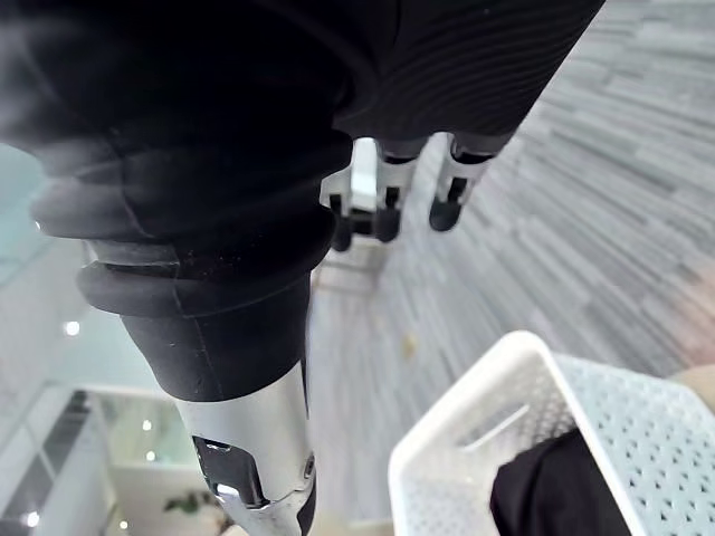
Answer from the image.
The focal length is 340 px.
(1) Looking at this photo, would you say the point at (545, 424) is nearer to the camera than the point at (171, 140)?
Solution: no
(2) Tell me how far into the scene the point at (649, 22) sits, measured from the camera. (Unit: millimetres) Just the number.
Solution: 700
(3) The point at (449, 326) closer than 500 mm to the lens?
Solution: no
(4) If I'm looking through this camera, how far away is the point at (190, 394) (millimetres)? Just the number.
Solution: 68
